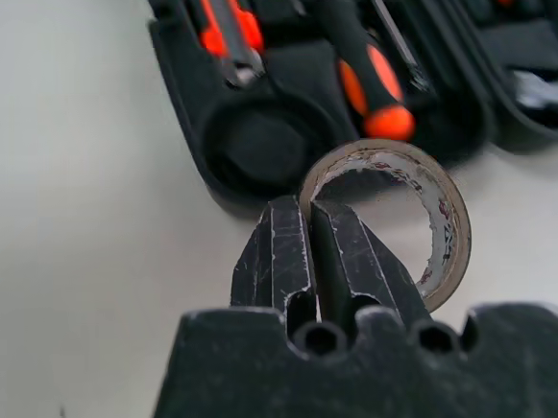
### Which of the two, the surface at (x=280, y=11) or the surface at (x=112, y=198), is further from the camera? Tell me briefly.
The surface at (x=280, y=11), it's more distant.

### Compute the depth of the surface at (x=125, y=70) in camera coordinates. Tell me briefly.
Roughly 19.5cm.

### Distance between the surface at (x=288, y=62) and the surface at (x=550, y=104) please
Tell me briefly.
The distance is about 13.6cm.

### Taking depth into account, what's the distance between the surface at (x=454, y=287) and the surface at (x=306, y=61)? Tell me briefly.
They're about 12.9cm apart.

### Q: distance between the surface at (x=125, y=70) and the surface at (x=280, y=11)? Tell me briefly.
Around 8.7cm.

### Could you check if the surface at (x=550, y=104) is closer to the camera than 10cm? Reply YES or NO.
NO

### I want to know how far the surface at (x=454, y=287) is from the camera. Tell me briefly.
Depth: 10.4cm.

